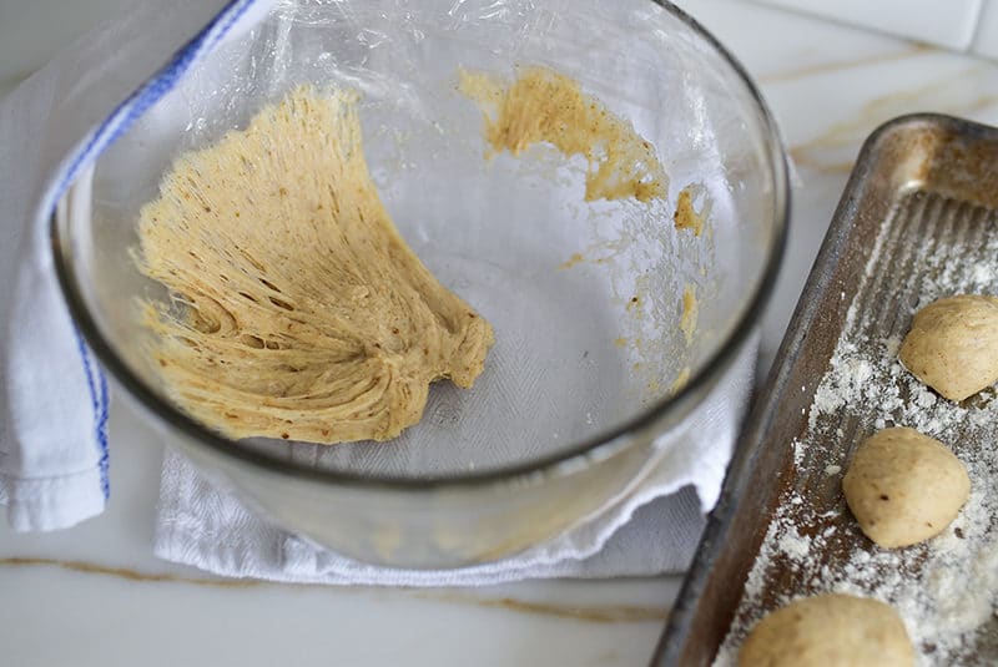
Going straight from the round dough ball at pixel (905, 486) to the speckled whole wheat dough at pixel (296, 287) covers 29 centimeters.
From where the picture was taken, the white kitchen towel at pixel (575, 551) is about 70 centimeters away.
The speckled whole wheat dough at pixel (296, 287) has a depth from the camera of 79 centimeters.
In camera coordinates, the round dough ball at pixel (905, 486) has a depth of 69 centimeters.
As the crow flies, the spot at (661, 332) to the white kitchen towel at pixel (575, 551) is 12 centimeters.
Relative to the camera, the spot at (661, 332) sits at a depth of 77 centimeters.
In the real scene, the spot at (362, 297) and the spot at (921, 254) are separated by 26 centimeters, point to point.
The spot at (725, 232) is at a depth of 72 centimeters.
